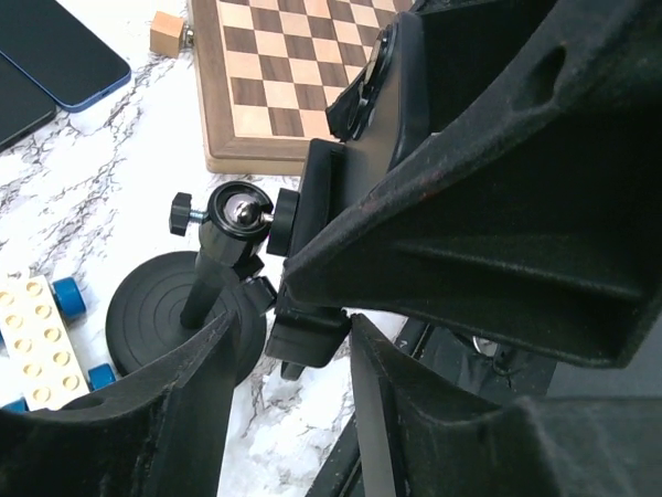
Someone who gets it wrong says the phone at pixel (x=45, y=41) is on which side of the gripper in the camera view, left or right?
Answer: Right
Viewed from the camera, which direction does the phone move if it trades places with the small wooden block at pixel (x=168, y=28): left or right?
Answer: Right
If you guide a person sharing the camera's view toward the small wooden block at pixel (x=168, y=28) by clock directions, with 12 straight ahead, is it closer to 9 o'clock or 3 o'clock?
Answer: 9 o'clock
